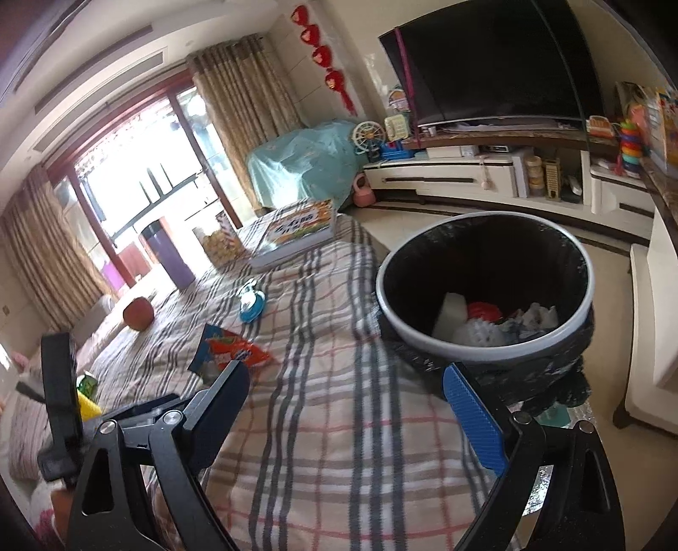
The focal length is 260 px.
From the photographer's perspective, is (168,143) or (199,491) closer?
(199,491)

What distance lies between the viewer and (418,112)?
1305mm

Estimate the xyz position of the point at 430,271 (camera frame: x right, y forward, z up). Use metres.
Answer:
(0.099, 0.288, 0.023)

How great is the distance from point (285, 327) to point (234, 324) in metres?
0.095

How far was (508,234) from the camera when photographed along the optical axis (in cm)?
25.1

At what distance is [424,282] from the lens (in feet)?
0.932

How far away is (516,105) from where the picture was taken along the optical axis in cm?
83.2

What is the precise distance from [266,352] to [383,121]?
2.054 metres

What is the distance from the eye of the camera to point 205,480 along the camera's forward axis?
6.04 inches

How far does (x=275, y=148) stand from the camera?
2086 mm

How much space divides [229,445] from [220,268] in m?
0.475

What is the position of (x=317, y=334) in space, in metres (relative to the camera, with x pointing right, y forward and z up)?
(-0.027, 0.255, -0.043)

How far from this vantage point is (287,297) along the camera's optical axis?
0.322m

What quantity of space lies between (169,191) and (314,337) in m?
4.157

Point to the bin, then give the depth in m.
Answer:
(483, 339), 0.178 m

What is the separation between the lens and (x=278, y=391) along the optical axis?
0.214m

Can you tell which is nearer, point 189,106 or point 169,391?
point 169,391

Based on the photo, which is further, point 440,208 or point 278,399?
point 440,208
